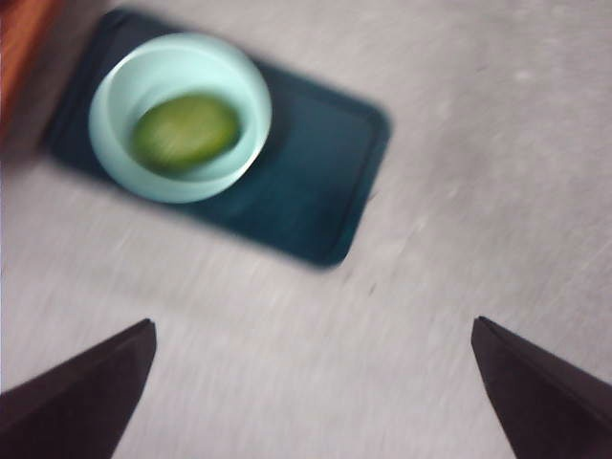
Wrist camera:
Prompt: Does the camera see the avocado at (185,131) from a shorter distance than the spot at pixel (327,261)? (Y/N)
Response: Y

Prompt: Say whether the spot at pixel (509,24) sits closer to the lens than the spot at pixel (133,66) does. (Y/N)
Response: N

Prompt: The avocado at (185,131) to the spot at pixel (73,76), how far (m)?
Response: 0.130 m

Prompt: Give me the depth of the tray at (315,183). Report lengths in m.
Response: 0.378 m

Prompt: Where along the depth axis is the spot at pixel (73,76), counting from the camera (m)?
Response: 0.364 m

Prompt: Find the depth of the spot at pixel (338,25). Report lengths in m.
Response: 0.404 m

